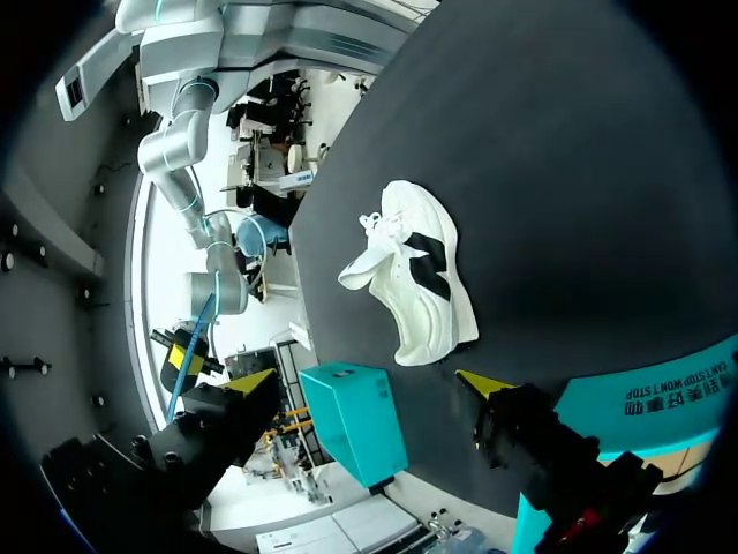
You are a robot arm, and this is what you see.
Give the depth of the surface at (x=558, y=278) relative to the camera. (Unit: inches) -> ~8 inches
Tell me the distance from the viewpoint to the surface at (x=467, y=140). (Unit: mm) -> ~287 millimetres
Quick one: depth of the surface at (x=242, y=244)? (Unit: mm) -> ~2174 millimetres
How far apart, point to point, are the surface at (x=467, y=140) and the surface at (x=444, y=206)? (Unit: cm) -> ~11 centimetres
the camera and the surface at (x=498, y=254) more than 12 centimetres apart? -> yes
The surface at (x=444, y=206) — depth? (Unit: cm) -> ~35 centimetres
